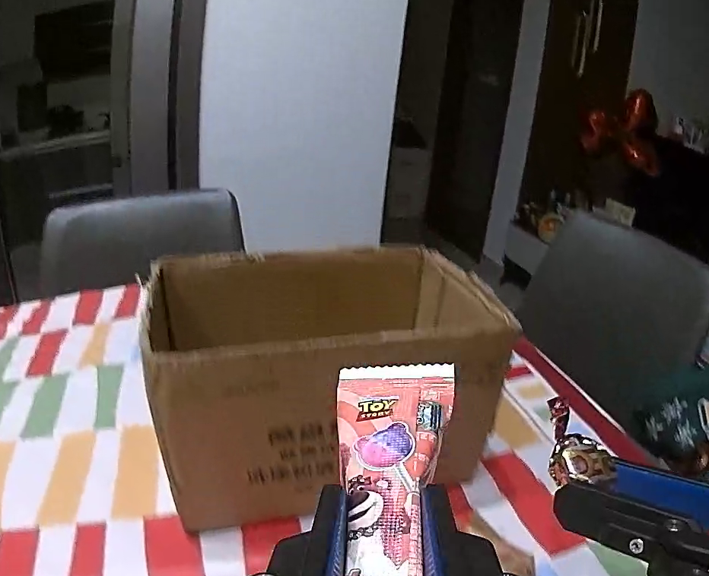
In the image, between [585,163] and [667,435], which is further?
[585,163]

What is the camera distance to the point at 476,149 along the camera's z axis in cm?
300.4

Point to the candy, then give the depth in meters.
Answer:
(579,463), 0.145 meters

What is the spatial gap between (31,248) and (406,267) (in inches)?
137.39

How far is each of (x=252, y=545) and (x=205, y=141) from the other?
4.069ft

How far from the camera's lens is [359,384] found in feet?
0.440

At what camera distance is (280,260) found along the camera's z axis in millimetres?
369

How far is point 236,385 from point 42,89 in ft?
12.226

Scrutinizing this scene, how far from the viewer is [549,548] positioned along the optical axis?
285mm

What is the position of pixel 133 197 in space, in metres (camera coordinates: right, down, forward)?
(-0.391, -0.176, 0.763)

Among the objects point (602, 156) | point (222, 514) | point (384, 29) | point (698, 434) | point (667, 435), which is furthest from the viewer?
point (602, 156)

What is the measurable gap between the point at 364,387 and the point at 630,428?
0.737 meters

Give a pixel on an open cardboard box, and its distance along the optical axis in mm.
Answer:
[311, 411], 260 mm

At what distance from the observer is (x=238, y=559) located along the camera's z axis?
267 millimetres

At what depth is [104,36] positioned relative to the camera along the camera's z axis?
8.737 feet

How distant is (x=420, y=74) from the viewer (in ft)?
11.209

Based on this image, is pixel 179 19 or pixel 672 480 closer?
pixel 672 480

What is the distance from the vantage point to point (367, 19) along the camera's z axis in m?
1.266

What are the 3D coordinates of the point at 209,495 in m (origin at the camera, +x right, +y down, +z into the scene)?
(-0.095, 0.129, 0.268)
